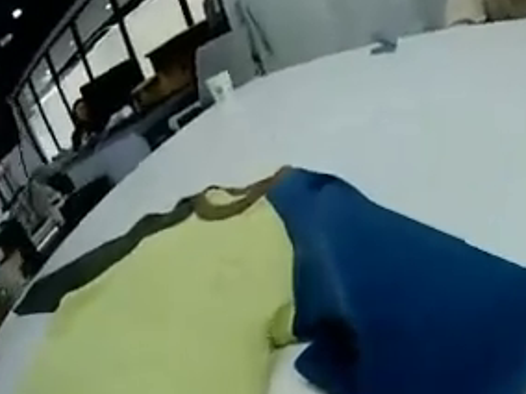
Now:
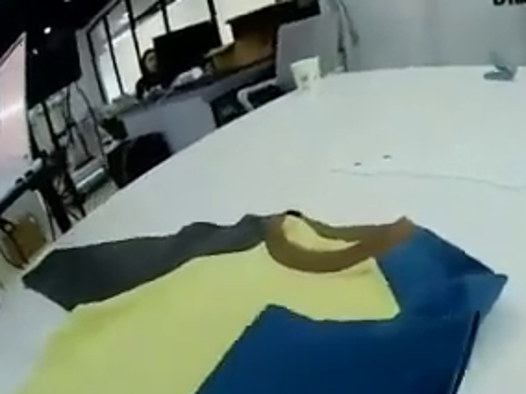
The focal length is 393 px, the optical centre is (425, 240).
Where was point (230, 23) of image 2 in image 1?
[149, 56]
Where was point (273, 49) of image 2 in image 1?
[193, 72]
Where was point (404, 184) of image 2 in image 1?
[295, 147]
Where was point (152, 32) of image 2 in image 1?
[77, 82]
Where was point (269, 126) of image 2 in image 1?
[194, 139]
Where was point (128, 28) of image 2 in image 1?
[53, 84]
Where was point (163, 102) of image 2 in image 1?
[101, 147]
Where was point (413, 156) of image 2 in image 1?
[304, 127]
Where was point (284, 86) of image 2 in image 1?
[205, 104]
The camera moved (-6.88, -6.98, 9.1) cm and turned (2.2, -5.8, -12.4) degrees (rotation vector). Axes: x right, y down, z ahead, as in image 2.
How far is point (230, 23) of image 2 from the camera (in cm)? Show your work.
Match in image 1: (149, 56)
Lens distortion: too large to triangulate
Depth by eye ≈ 320.1 cm
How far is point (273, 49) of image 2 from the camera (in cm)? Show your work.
Match in image 1: (193, 72)
Lens distortion: too large to triangulate
Depth by eye ≈ 210.0 cm
